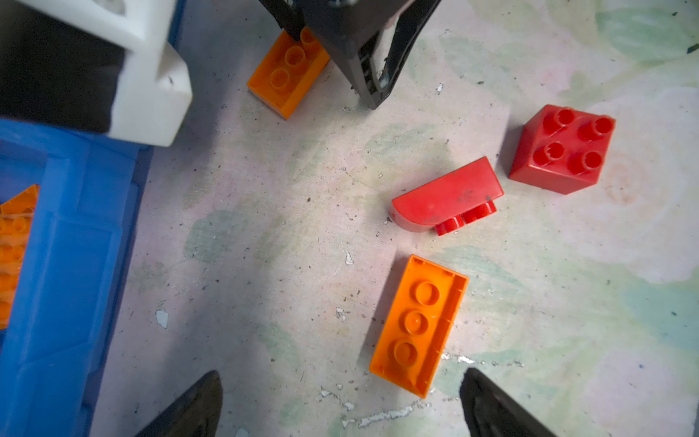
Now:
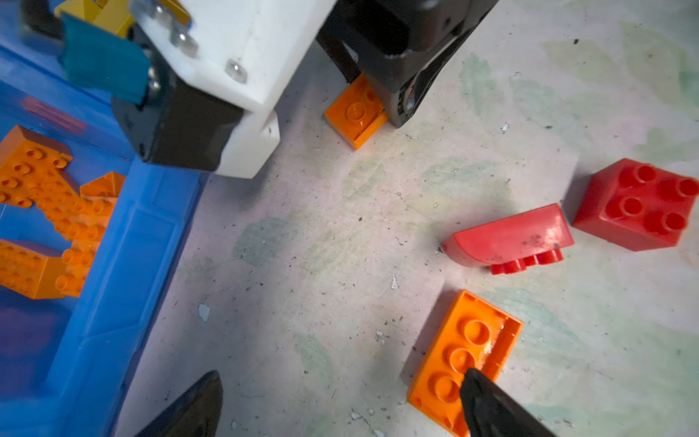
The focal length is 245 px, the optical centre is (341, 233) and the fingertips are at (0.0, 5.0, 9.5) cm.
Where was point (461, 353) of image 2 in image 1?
[415, 316]
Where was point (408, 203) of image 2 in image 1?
[354, 177]
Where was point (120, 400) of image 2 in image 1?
[87, 421]
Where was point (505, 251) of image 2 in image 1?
[441, 211]
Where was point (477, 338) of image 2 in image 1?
[429, 299]
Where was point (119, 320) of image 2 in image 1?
[63, 340]
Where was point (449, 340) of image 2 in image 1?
[404, 305]
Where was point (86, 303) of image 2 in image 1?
[18, 328]
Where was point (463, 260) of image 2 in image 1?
[408, 225]
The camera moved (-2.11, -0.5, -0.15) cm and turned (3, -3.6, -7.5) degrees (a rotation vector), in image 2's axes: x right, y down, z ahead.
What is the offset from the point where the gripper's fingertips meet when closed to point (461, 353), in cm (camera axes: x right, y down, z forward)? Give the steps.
Same point in image 1: (415, 316)
Lens distortion: small
Corrected for the turn = (415, 316) rotated by (-3, 3.6, 7.5) degrees = (421, 343)
Parallax in x = 421 - 461 = -40 px
Pixels from centre = 421 - 341 = 80 px
Depth = (focal length * move right - pixels from centre * move ahead) / parallax = (245 * (-2.11) - 80 * (-0.15)) / (-40) = (-516.95 - (-12)) / (-40) = -504.95 / (-40) = 12.6 cm
Right of the camera: about 6.2 cm
Down from the camera: about 5.8 cm
From the fingertips = (right, down, depth) - fingertips = (6.2, 5.8, 12.6) - (0.0, 5.0, 9.5) = (6.2, 0.8, 3.1) cm
Between the fingers? no
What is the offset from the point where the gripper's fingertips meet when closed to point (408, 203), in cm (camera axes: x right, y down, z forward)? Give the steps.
Same point in image 1: (354, 177)
Lens distortion: small
Corrected for the turn = (354, 177) rotated by (-3, 3.6, 7.5) degrees = (376, 193)
Parallax in x = 376 - 408 = -32 px
Pixels from centre = 376 - 341 = 35 px
Depth = (focal length * move right - pixels from centre * move ahead) / parallax = (245 * (-2.11) - 35 * (-0.15)) / (-32) = (-516.95 - (-5.25)) / (-32) = -511.7 / (-32) = 16.0 cm
Right of the camera: about 4.4 cm
Down from the camera: about -1.8 cm
From the fingertips = (right, down, depth) - fingertips = (4.4, -1.8, 16.0) - (0.0, 5.0, 9.5) = (4.4, -6.8, 6.5) cm
Between the fingers? no
